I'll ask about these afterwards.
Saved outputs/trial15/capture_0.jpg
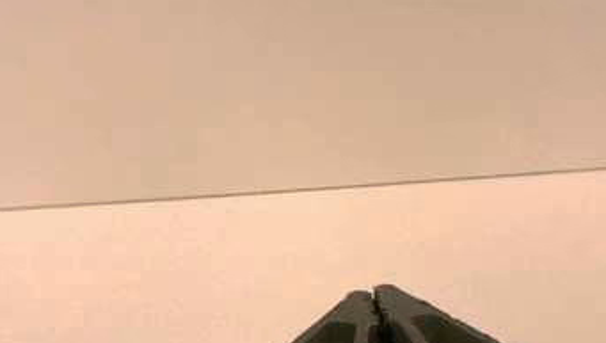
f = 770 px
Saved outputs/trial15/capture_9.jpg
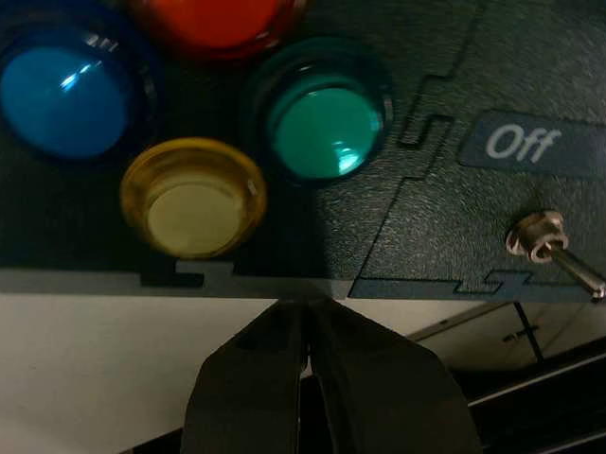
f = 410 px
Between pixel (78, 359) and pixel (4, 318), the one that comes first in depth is pixel (4, 318).
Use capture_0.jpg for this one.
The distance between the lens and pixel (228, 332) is 58.3 cm.
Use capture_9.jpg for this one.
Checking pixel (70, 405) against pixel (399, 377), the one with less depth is pixel (399, 377).
